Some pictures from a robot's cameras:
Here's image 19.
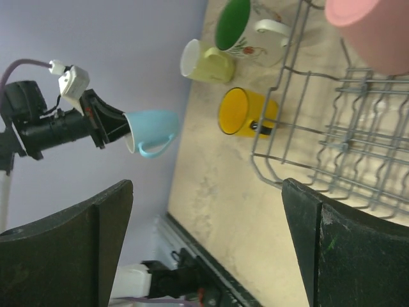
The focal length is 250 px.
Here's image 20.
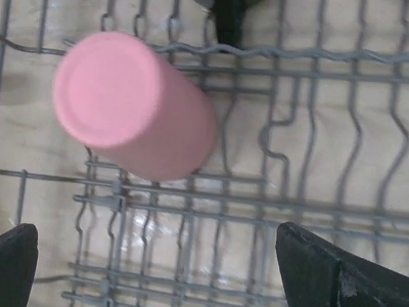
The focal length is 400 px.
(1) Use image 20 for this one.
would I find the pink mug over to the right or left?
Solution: Left
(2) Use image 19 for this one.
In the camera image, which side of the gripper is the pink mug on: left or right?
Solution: Right
